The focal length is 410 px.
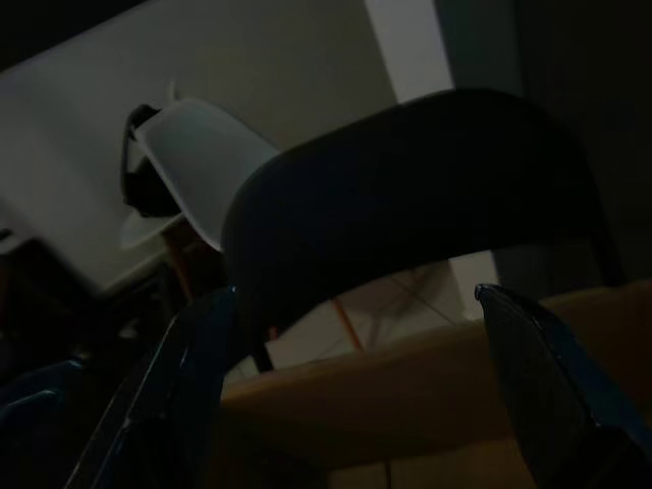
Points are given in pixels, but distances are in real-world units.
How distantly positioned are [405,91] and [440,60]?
0.341ft

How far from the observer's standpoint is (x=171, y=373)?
7.0 cm

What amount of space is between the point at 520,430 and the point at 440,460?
0.399 meters

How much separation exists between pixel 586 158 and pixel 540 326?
409mm

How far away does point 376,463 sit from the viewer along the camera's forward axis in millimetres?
453

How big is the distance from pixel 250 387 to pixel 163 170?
76.9cm

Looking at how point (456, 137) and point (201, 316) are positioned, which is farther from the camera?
point (456, 137)

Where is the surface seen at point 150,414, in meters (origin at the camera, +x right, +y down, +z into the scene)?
(-0.027, 0.027, 0.063)

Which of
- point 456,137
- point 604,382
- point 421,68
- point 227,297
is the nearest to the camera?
point 604,382

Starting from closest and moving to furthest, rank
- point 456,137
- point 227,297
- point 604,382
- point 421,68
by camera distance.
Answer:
point 604,382 → point 227,297 → point 456,137 → point 421,68

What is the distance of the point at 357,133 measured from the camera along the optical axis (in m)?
0.450

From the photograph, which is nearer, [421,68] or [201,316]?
[201,316]

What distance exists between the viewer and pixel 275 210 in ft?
1.553

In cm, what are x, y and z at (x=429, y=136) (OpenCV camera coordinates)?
(10.9, -10.8, 43.4)

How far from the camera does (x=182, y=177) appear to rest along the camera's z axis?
41.56 inches

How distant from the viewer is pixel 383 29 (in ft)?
2.032

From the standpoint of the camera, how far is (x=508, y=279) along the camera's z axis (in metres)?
0.769

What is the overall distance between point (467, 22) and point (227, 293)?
0.585 metres

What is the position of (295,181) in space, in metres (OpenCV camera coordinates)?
(-0.034, -0.064, 0.467)

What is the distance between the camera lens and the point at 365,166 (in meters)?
0.451

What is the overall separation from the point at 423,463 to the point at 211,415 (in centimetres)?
42.5

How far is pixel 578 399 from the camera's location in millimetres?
66
